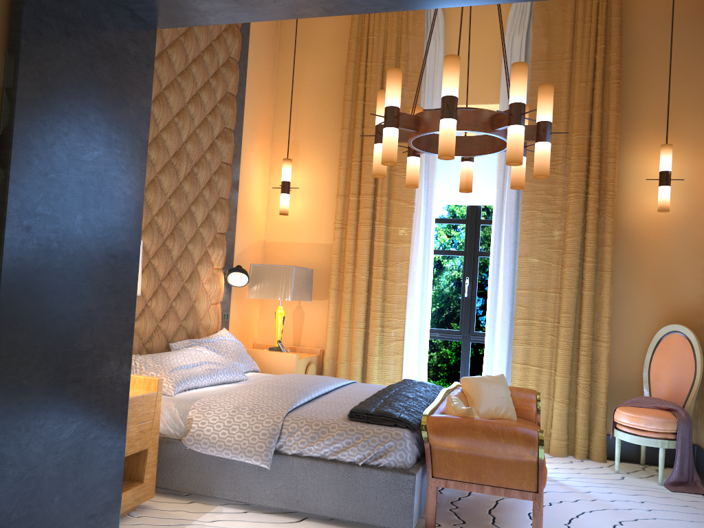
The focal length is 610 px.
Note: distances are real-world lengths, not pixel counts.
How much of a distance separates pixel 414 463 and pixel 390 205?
2850 millimetres

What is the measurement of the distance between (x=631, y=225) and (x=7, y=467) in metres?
4.83

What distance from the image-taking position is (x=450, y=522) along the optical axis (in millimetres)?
3310

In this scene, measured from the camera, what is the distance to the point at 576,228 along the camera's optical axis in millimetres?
4997

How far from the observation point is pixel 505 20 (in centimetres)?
547

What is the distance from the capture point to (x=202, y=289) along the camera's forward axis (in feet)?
15.9

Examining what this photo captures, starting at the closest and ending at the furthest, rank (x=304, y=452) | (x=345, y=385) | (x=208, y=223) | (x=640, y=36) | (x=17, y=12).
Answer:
(x=17, y=12)
(x=304, y=452)
(x=345, y=385)
(x=208, y=223)
(x=640, y=36)

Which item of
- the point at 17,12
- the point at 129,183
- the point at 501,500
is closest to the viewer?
the point at 17,12

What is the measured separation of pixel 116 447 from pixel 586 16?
16.2ft

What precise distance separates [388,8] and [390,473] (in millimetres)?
2169

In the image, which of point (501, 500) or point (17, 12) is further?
point (501, 500)

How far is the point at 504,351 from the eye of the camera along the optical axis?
5173 mm

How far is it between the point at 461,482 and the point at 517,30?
400 centimetres

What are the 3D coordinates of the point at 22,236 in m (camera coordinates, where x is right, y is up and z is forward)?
(-0.90, 0.11, 1.66)

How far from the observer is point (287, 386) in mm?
3853

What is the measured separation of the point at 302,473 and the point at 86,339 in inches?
64.6

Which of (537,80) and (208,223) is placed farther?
(537,80)

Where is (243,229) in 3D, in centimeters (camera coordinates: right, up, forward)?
(-100, 44, 559)

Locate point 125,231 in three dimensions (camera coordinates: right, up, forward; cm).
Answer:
(-77, 15, 207)

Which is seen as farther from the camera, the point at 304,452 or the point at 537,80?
the point at 537,80

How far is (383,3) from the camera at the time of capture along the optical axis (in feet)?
6.16

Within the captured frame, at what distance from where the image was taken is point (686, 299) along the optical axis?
4946 millimetres

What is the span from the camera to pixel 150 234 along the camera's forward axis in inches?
161
